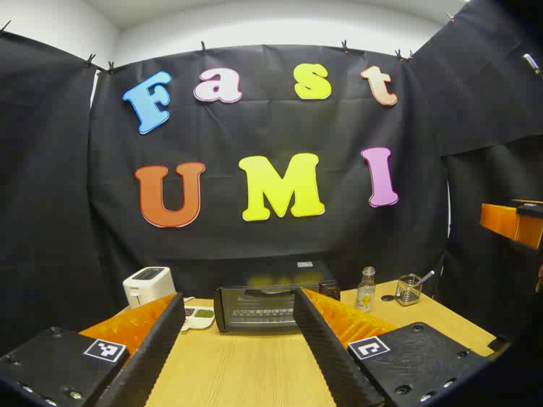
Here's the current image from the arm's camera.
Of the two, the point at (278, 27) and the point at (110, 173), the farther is the point at (278, 27).
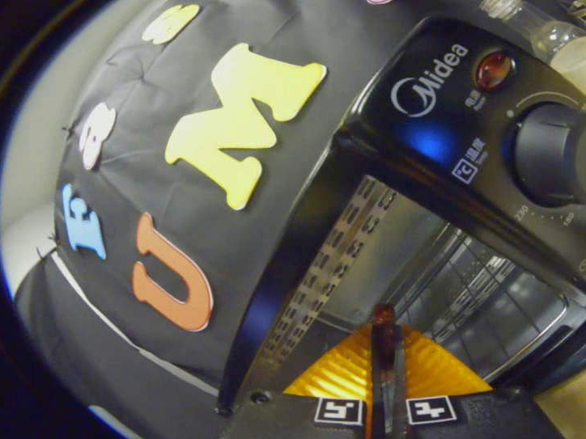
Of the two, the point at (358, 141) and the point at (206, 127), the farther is the point at (206, 127).
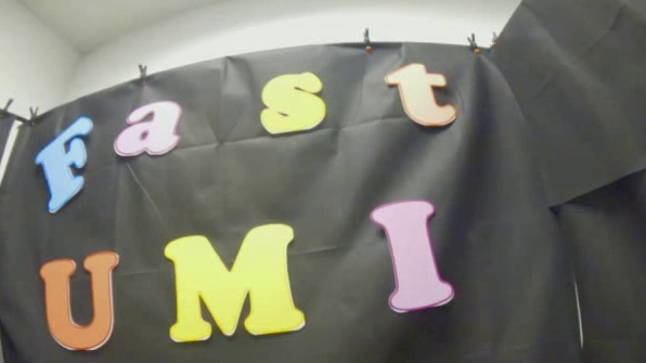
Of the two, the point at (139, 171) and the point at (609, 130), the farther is the point at (139, 171).
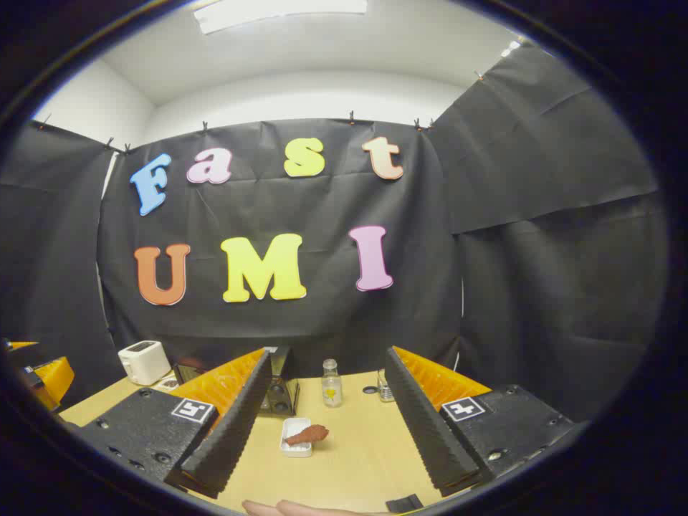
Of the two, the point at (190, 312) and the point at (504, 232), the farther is the point at (190, 312).
